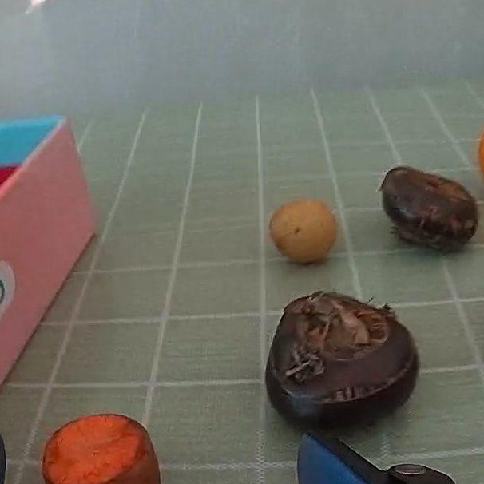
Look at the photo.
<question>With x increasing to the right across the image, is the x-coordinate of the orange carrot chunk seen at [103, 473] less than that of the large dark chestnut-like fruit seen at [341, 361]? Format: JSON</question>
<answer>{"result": "yes"}</answer>
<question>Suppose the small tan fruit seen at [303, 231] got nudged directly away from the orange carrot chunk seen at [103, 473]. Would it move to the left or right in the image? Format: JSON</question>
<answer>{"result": "right"}</answer>
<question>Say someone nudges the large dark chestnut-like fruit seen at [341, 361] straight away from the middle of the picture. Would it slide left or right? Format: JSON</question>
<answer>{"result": "right"}</answer>
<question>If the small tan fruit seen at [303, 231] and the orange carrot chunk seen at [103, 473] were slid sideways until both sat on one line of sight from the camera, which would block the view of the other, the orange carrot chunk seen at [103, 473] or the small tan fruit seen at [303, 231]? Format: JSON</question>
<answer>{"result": "the orange carrot chunk"}</answer>
